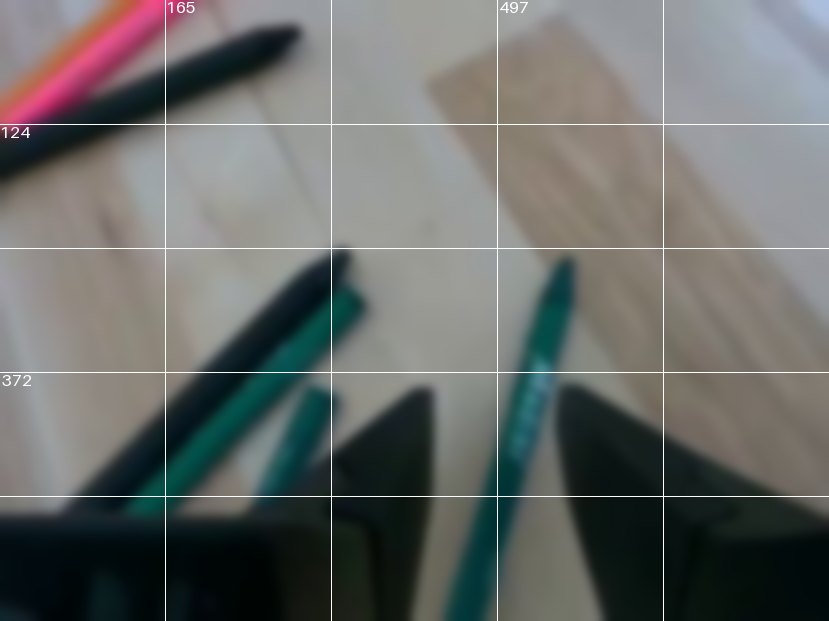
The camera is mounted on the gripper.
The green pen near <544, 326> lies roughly 0.03 meters from the fingertips.
